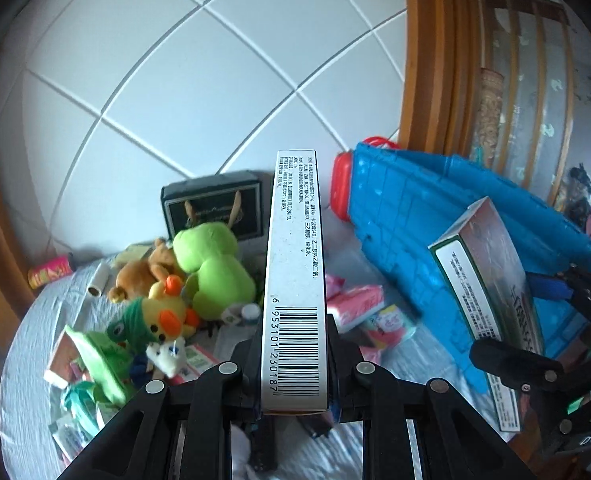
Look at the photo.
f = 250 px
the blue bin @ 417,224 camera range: 39 centimetres
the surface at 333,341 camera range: 9 centimetres
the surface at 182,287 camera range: 44 centimetres
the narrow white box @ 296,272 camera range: 10 centimetres
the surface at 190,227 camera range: 63 centimetres
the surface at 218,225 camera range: 50 centimetres
